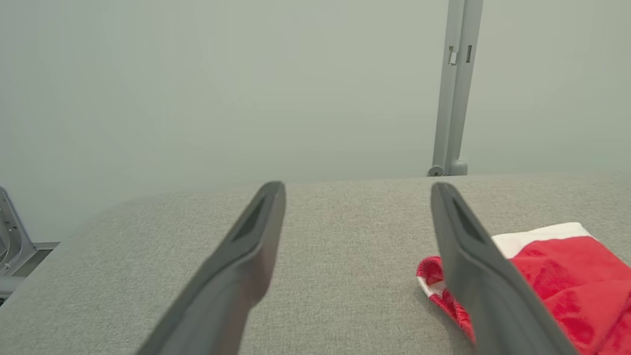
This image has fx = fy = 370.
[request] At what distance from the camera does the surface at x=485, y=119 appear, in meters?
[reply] The depth is 0.776 m.
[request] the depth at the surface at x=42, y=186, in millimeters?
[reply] Approximately 852 mm.
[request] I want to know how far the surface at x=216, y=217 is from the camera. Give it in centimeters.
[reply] Maybe 44.7 cm.
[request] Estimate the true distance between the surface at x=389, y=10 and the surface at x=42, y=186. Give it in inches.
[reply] I'd say 32.8 in.
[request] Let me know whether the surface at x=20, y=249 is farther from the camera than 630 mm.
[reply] yes
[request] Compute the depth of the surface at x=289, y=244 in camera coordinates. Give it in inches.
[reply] 15.2 in.
